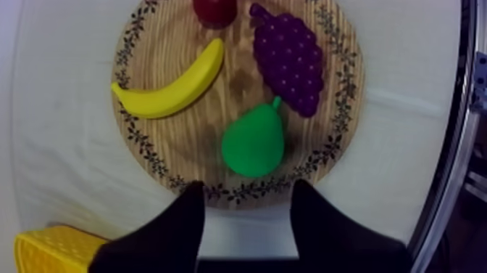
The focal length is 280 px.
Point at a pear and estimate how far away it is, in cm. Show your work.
Location: (252, 143)
Opposite edges: (249, 112), (256, 177)
Size in the image = √((256 − 249)² + (177 − 112)²) = 65 px
True size ≈ 7.5 cm
Depth = focal length × true size / size in the image = 280 × 7.5 / 65 = 32.3 cm
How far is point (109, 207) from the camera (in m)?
0.407
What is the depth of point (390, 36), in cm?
30.5
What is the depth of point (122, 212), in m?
0.405
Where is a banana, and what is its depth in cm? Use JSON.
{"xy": [154, 103], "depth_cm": 32.2}
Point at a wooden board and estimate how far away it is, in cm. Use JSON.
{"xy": [173, 142], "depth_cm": 36.7}
